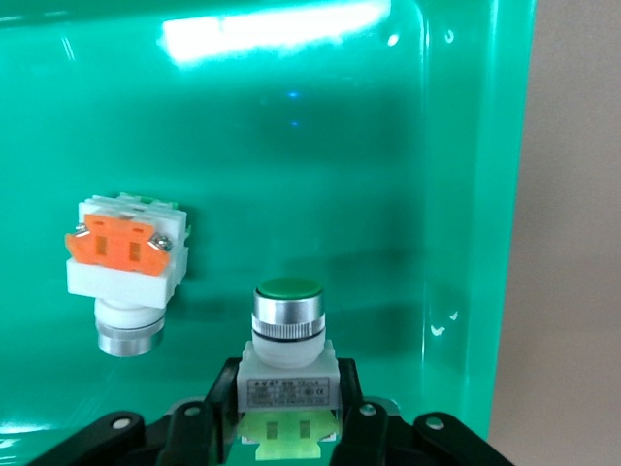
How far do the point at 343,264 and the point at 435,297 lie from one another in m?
0.044

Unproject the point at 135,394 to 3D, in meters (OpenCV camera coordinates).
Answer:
(-0.095, 0.083, 0.198)

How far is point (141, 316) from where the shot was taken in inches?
5.78

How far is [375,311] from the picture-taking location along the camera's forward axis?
0.179 metres

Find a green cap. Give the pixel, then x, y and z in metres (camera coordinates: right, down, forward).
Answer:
(289, 288), at (-0.009, 0.019, 0.140)

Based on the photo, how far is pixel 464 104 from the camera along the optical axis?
0.420 ft

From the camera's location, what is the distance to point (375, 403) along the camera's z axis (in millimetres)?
121

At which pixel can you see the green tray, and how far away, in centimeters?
[290, 135], 14.7 centimeters

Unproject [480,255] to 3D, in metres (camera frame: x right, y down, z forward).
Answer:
(0.062, 0.007, 0.140)

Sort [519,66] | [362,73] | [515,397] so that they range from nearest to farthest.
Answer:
1. [519,66]
2. [362,73]
3. [515,397]

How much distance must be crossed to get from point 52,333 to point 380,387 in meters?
0.167

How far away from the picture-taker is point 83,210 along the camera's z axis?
0.135 m

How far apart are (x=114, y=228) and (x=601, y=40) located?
189mm

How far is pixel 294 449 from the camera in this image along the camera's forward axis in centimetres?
13.4

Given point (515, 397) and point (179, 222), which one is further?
point (515, 397)

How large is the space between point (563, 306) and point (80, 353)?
24.1 cm

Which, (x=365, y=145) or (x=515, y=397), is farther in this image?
(x=515, y=397)

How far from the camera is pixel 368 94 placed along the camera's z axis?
0.142 meters

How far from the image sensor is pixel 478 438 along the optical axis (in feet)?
0.335
